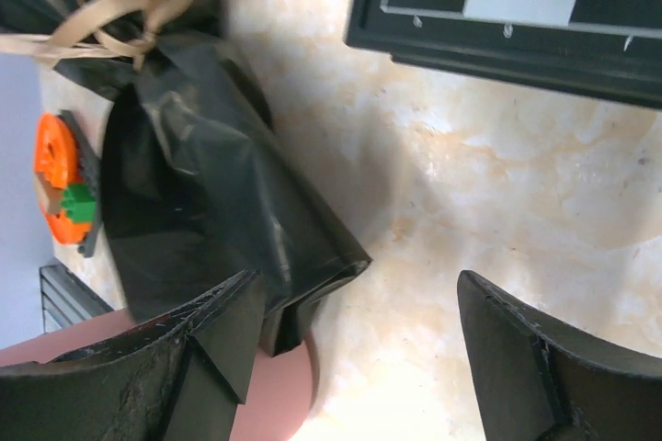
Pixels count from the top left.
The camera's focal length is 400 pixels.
| fingertip-to-tan ribbon distance | 24 cm |
